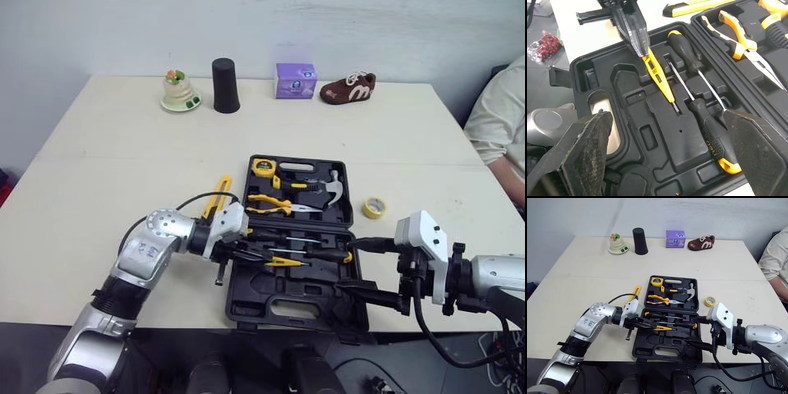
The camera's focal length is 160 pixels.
Prompt: i need the depth for the point at (715, 83)
A. 7 cm
B. 12 cm
C. 20 cm
D. 35 cm
Response: C

Prompt: The point at (548, 133) or the point at (757, 12): which one is farther away from the camera?
A. the point at (757, 12)
B. the point at (548, 133)
Response: B

Prompt: Verify: the point at (716, 97) has smaller depth from the camera than the point at (701, 181).
A. No
B. Yes
Response: A

Prompt: Say the depth of the yellow tester screwdriver @ (660, 77).
A. 98 cm
B. 21 cm
C. 45 cm
D. 10 cm
Response: B

